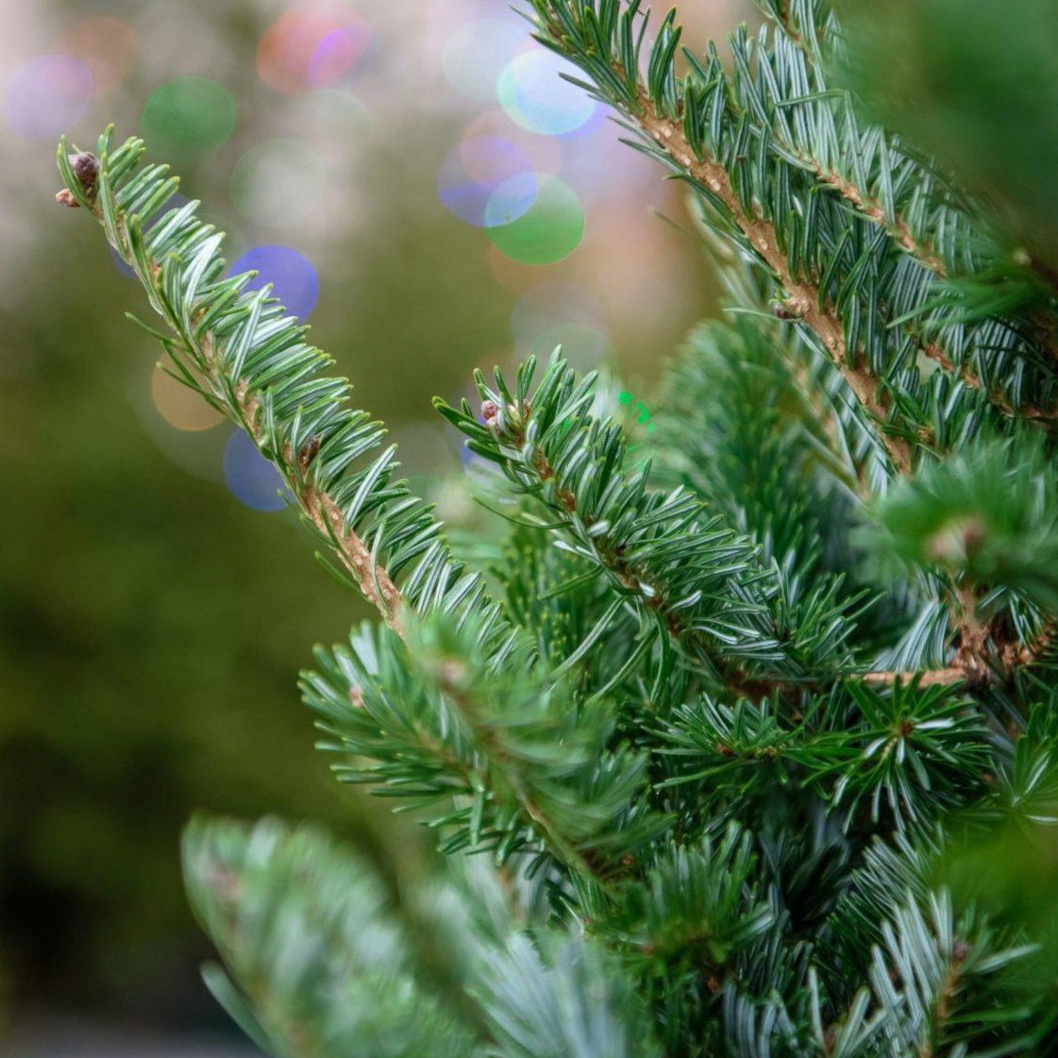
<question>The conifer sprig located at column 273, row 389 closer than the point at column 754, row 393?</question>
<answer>yes</answer>
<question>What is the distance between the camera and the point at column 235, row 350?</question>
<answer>around 31 centimetres</answer>
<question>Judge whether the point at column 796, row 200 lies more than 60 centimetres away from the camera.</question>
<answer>no</answer>
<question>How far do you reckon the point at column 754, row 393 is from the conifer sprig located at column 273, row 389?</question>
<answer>around 18 centimetres</answer>
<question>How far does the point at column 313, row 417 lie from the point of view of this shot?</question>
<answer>around 32 centimetres</answer>
